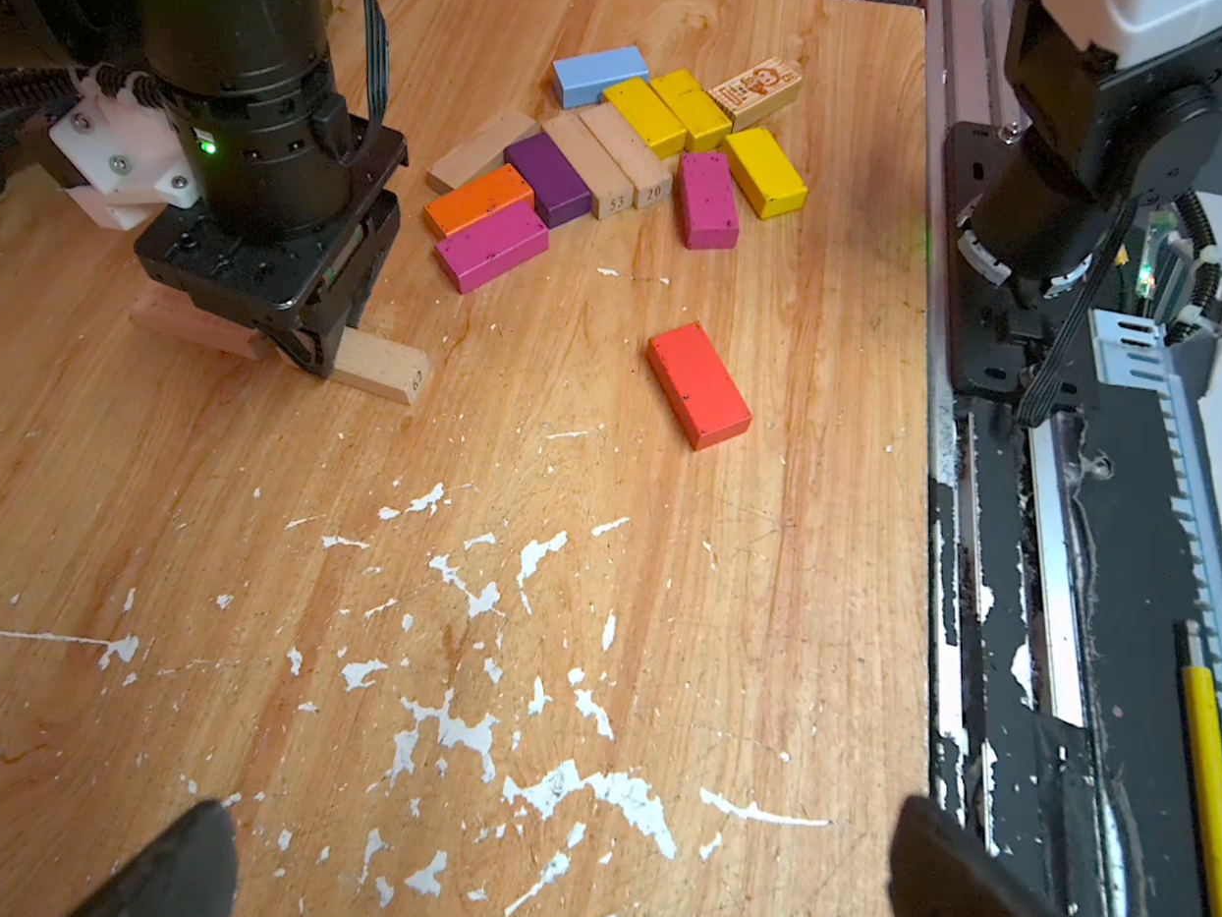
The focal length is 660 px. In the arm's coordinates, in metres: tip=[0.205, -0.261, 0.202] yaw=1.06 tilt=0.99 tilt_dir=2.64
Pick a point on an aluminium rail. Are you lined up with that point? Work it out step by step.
Aluminium rail: at (946, 399)
Where the gripper would land, going straight down: (573, 847)
Error right in the picture ≈ 0.202 m
Error up in the picture ≈ 0.194 m
Picture right, in the arm's axes = (cos(yaw), sin(yaw)) = (cos(1.06), sin(1.06)) = (0.489, 0.872)
Picture up, in the arm's axes = (-sin(yaw), cos(yaw)) = (-0.872, 0.489)
Move = error right × picture right + error up × picture up = 0.202 × (0.489, 0.872) + 0.194 × (-0.872, 0.489) = (-0.070, 0.271) m
Goal = tip + move = (0.205, -0.261) + (-0.070, 0.271) = (0.135, 0.010) m
Distance to move = √((-0.070)² + 0.271²) = 0.280 m
Lined up (within 0.02 m)? 0.280 ≥ 0.02, so no
